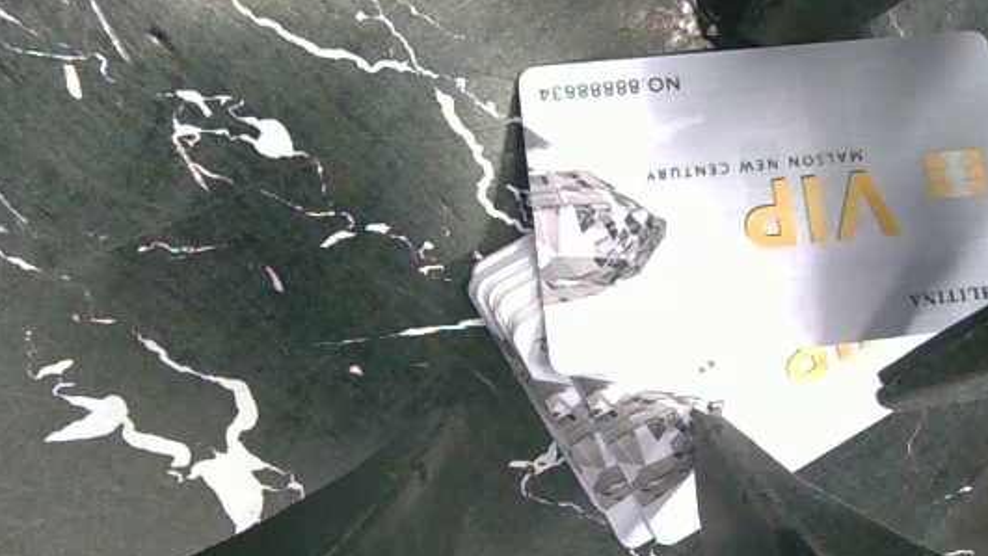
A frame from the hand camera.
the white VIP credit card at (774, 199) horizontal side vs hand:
right
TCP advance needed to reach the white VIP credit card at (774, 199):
0.025 m
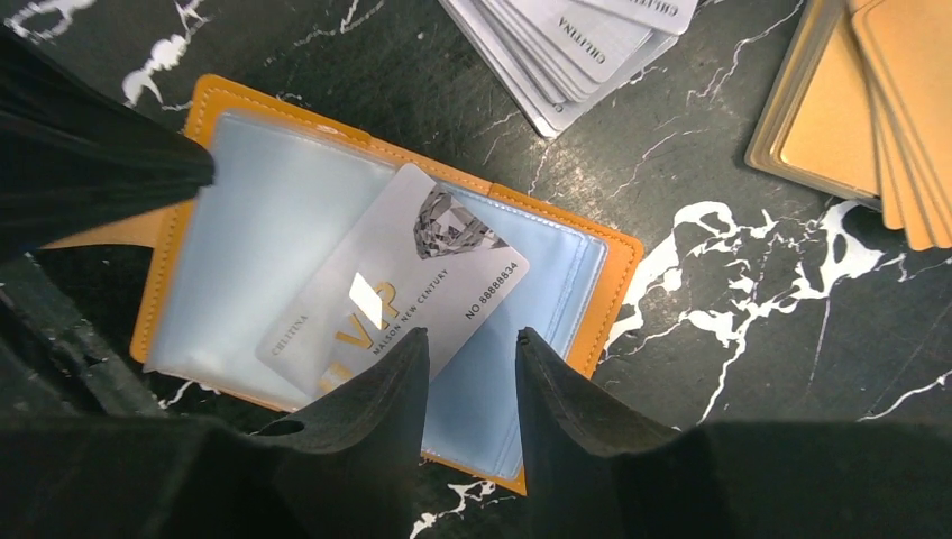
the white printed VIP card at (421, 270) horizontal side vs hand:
left
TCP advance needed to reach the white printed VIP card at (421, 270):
0.025 m
